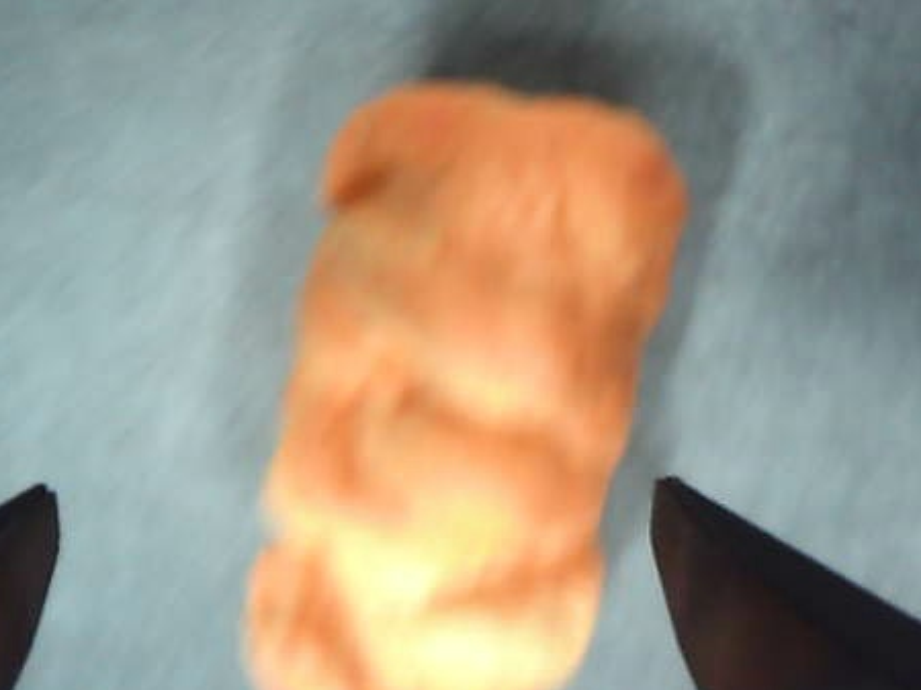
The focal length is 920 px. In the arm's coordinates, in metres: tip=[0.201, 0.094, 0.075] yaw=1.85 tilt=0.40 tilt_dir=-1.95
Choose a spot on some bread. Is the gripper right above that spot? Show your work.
Bread: pixel (461, 418)
Going straight down, the gripper lands at: (378, 493)
Gap right in the picture ≈ 0.012 m
Gap up in the picture ≈ 0.011 m
Picture right, in the arm's axes = (cos(yaw), sin(yaw)) = (cos(1.85), sin(1.85)) = (-0.276, 0.961)
Picture up, in the arm's axes = (-sin(yaw), cos(yaw)) = (-0.961, -0.276)
Move = gap right × picture right + gap up × picture up = 0.012 × (-0.276, 0.961) + 0.011 × (-0.961, -0.276) = (-0.014, 0.008) m
Target = tip + move = (0.201, 0.094) + (-0.014, 0.008) = (0.187, 0.102) m
Length of the move = √((-0.014)² + 0.008²) = 0.016 m
Lined up (within 0.02 m)? 0.016 < 0.02, so yes
